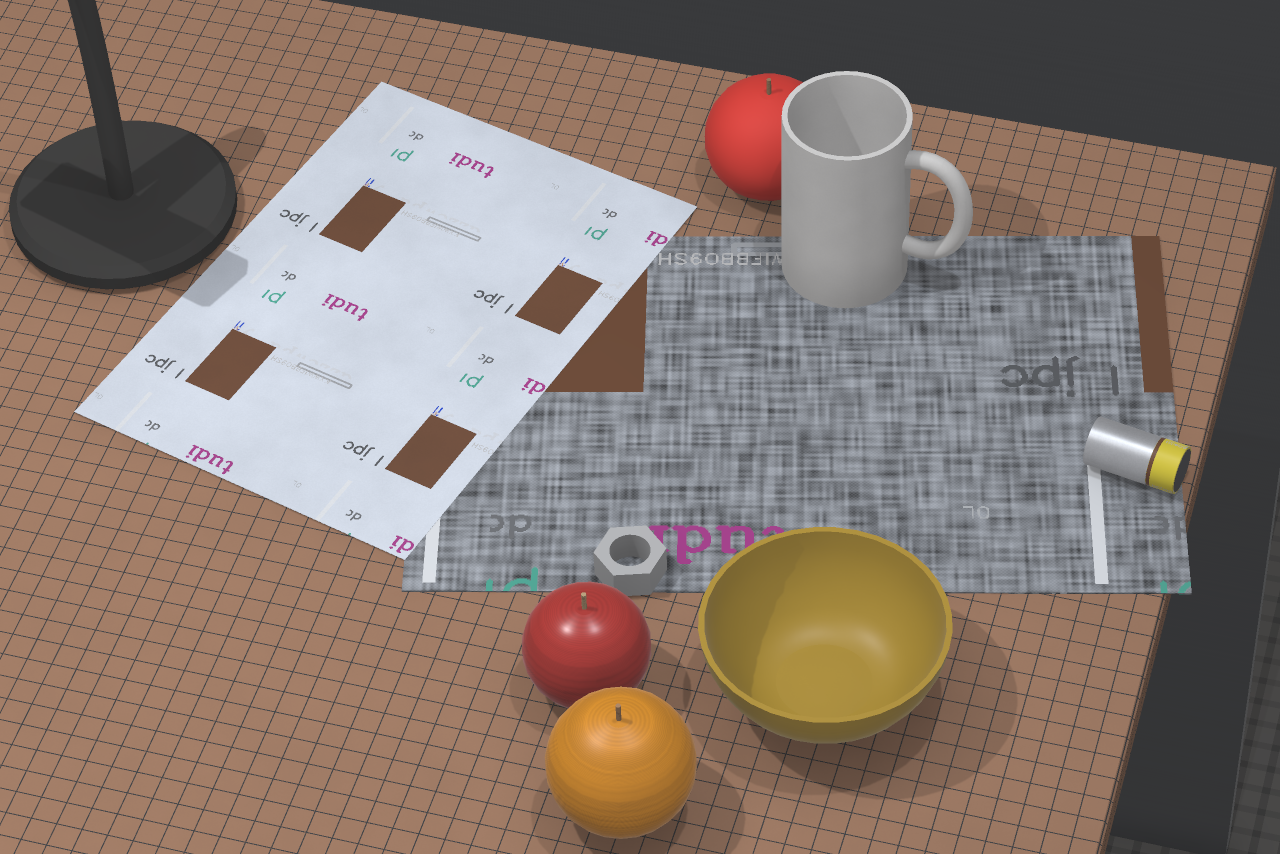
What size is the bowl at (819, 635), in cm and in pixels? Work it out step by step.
Real span ≈ 12.3 cm
Opposite edges: (699, 635), (951, 635)
Span in pixels = 951 - 699 = 252 px
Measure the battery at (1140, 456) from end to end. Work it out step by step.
Real span ≈ 5.3 cm
Opposite edges: (1087, 438), (1185, 471)
Span in pixels = sqrt((1185 - 1087)^2 + (471 - 438)^2) = 103 px
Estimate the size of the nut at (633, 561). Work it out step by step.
Real span ≈ 3.6 cm
Opposite edges: (594, 561), (666, 561)
Span in pixels = 666 - 594 = 72 px
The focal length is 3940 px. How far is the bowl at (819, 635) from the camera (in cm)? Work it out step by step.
Distance from the camera = focal length * real span / span in pixels = 3940 * 12.3 / 252 = 192.3 cm
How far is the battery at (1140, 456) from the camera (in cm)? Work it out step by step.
Distance from the camera = focal length * real span / span in pixels = 3940 * 5.3 / 103 = 202.7 cm
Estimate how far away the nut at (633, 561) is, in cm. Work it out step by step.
Distance from the camera = focal length * real span / span in pixels = 3940 * 3.6 / 72 = 197.0 cm
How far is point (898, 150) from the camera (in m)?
2.064
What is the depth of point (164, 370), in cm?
211.5
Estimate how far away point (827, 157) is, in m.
2.055
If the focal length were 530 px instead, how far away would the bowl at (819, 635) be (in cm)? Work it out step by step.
Distance from the camera = focal length * real span / span in pixels = 530 * 12.3 / 252 = 25.9 cm
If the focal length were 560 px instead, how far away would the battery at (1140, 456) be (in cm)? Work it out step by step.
Distance from the camera = focal length * real span / span in pixels = 560 * 5.3 / 103 = 28.8 cm
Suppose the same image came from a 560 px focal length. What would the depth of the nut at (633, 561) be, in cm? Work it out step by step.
Distance from the camera = focal length * real span / span in pixels = 560 * 3.6 / 72 = 28.0 cm
